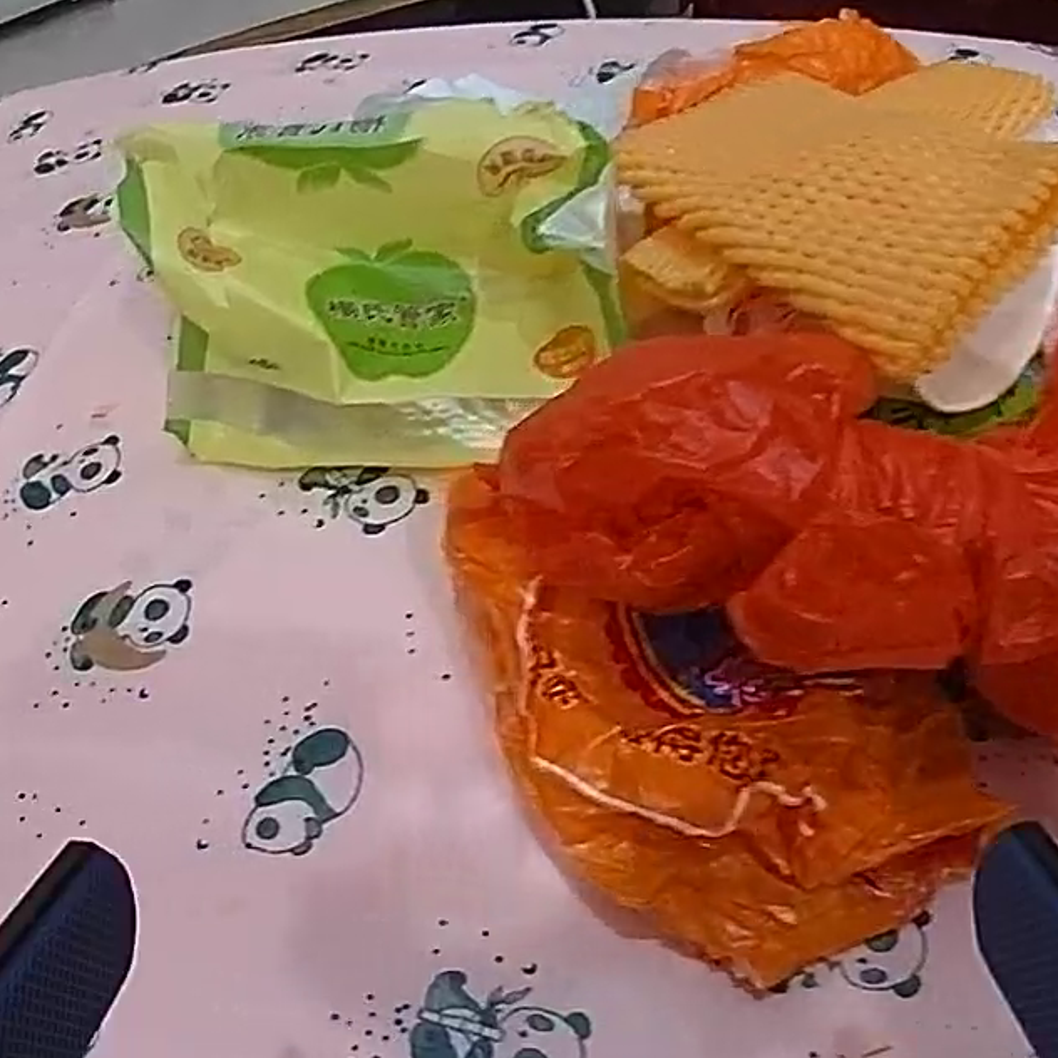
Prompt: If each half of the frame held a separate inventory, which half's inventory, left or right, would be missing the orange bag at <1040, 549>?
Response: left

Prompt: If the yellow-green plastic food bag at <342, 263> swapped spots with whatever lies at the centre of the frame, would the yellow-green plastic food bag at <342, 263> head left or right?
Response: right

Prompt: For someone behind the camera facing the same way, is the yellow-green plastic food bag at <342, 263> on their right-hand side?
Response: no

